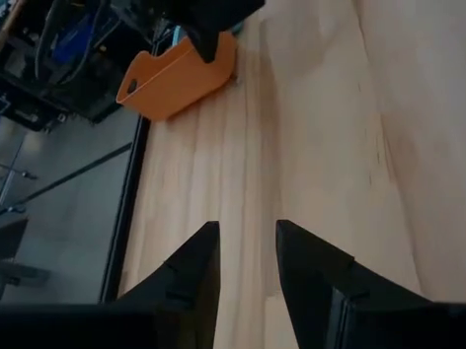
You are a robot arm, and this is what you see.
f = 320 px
Prompt: relative position of the orange bin near (171, 79) wrt fingertips in gripper coords
A) left 7.7 cm; up 3.5 cm; forward 40.7 cm
B) right 7.7 cm; up 3.5 cm; forward 40.7 cm
C) left 7.7 cm; down 3.5 cm; forward 40.7 cm
D) right 7.7 cm; down 3.5 cm; forward 40.7 cm
Response: A)

